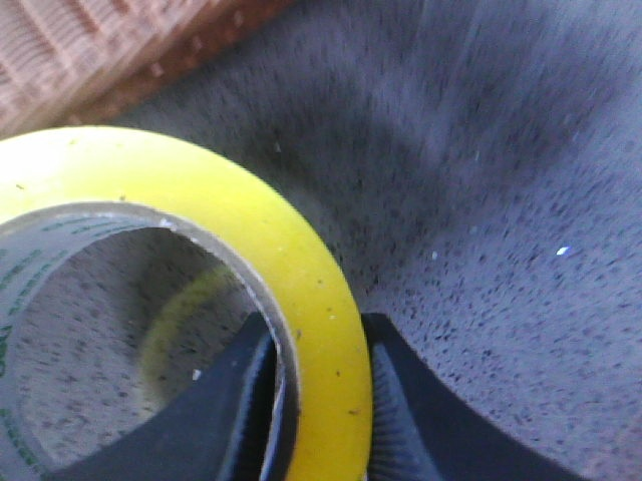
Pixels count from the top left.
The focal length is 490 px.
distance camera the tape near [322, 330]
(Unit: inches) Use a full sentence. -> The z-distance from the camera to the tape near [322, 330] is 3.7 in.
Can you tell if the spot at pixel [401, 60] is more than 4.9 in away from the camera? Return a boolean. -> True
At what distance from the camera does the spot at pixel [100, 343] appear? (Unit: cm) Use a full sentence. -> The estimated depth of the spot at pixel [100, 343] from the camera is 21.0 cm.
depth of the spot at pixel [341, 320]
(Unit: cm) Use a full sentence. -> From the viewpoint of this photo, the spot at pixel [341, 320] is 9.6 cm away.
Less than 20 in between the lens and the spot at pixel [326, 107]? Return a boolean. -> True
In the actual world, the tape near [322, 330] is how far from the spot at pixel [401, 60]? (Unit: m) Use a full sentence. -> A string stretched from the tape near [322, 330] to the spot at pixel [401, 60] would measure 0.181 m.
